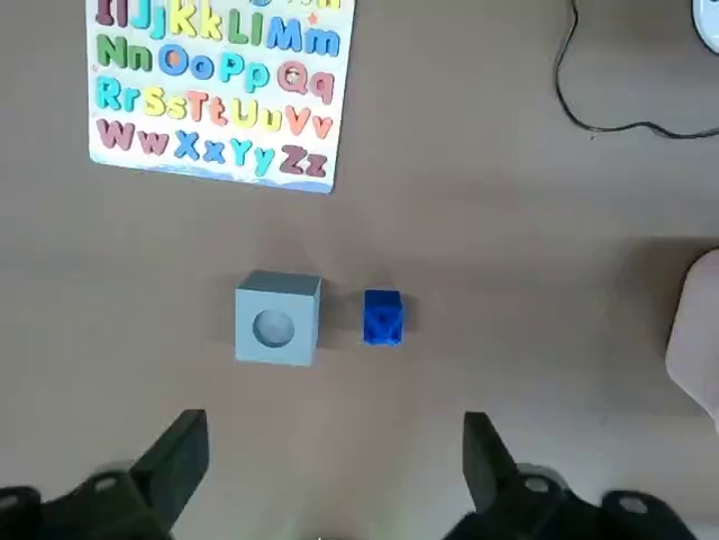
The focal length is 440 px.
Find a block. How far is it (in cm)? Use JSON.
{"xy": [275, 304], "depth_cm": 50.4}
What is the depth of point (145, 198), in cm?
54.8
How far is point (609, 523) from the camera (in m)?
0.089
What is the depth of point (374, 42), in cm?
49.6
